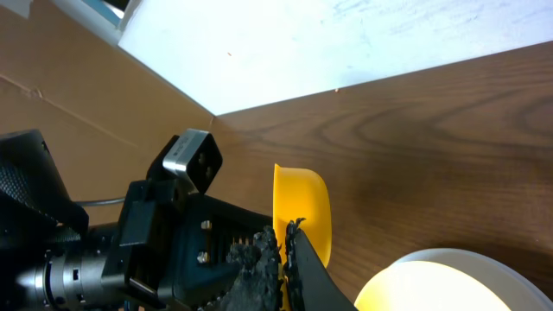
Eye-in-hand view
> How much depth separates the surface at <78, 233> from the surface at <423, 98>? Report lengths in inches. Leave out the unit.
8.5
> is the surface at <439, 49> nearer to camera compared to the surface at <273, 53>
yes
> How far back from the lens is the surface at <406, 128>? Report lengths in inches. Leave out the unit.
15.3
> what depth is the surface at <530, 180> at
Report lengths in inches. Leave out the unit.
10.3
